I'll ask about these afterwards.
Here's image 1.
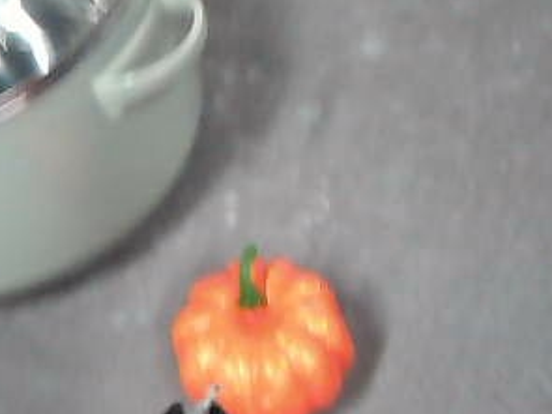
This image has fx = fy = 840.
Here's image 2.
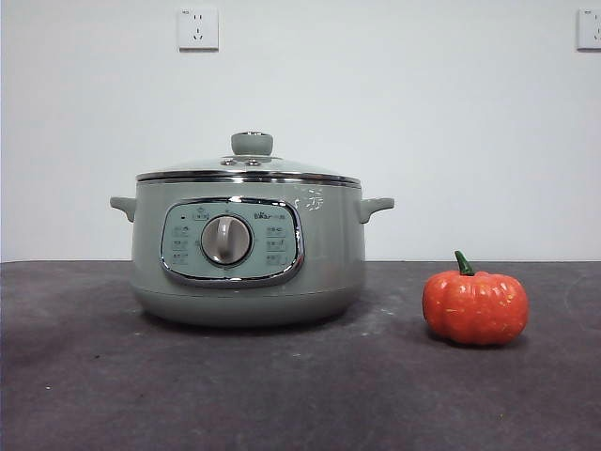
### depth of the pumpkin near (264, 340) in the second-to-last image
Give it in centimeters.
36.6

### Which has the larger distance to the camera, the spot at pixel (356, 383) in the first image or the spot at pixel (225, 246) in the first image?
spot at pixel (225, 246) in the first image

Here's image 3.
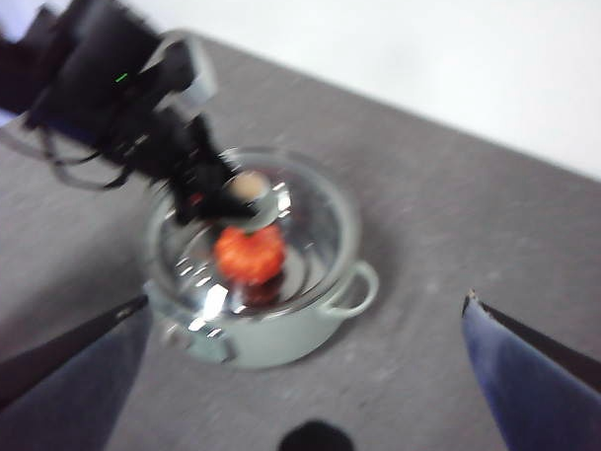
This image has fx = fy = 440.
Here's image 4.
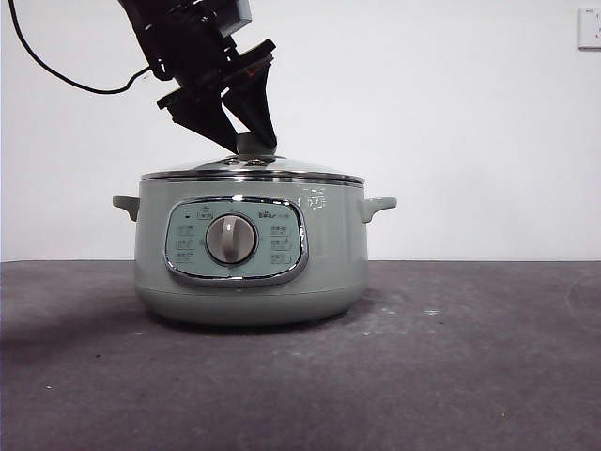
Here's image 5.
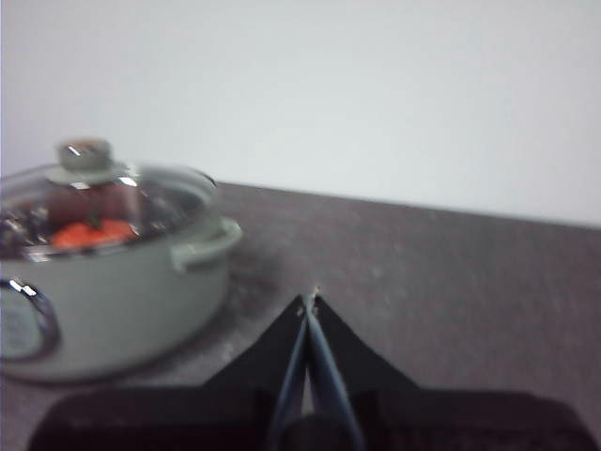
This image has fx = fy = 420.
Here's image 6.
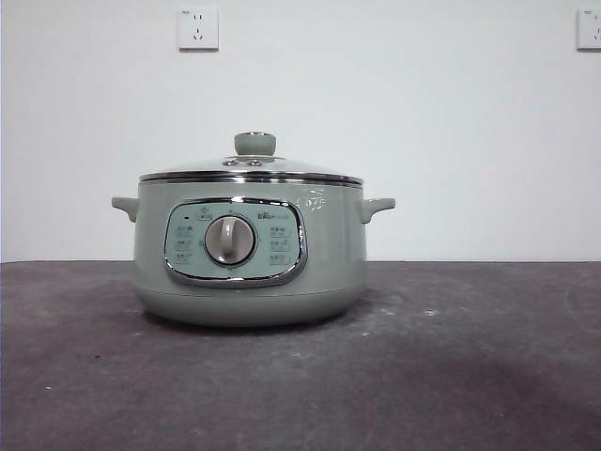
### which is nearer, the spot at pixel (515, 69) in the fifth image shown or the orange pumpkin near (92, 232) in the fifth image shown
orange pumpkin near (92, 232) in the fifth image shown

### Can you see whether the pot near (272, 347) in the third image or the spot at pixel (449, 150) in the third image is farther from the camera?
spot at pixel (449, 150) in the third image

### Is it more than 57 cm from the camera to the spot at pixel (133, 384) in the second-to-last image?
No.

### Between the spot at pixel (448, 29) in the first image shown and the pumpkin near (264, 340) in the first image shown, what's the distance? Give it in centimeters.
26.6

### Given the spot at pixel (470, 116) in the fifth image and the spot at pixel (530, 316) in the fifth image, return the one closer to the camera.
spot at pixel (530, 316) in the fifth image

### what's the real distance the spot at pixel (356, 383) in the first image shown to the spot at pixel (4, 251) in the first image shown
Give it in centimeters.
18.3

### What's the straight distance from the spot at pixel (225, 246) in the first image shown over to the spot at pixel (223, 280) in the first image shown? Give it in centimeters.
7.7

